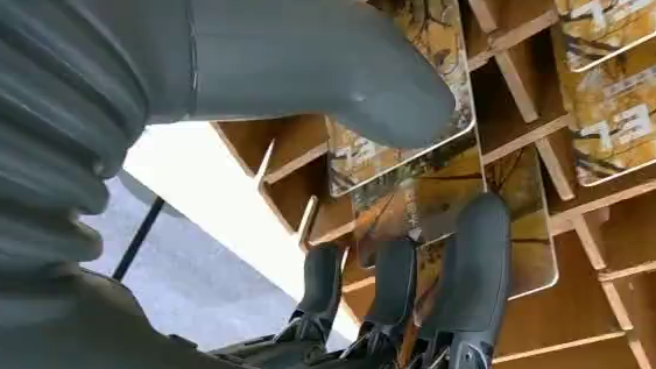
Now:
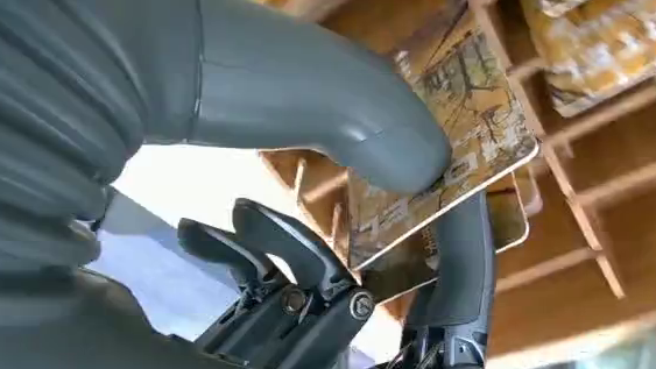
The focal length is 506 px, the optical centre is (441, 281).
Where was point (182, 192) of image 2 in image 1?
[218, 208]
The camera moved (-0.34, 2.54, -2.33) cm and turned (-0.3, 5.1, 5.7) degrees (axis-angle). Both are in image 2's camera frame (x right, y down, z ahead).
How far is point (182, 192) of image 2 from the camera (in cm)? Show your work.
In image 1: (218, 208)
Lens distortion: small
Without the rotation = (218, 208) rotated by (0.3, -5.1, -5.7) degrees = (155, 228)
Parallax in y = 228 − 192 = 36 px
Pixels from centre = 228 − 281 = -53 px
Depth = (focal length × move down − pixels from centre × move ahead) / parallax = (506 × 2.54 − (-53) × (-2.33)) / 36 = (1285.24 − 123.49) / 36 = 1161.75 / 36 = 32.3 cm
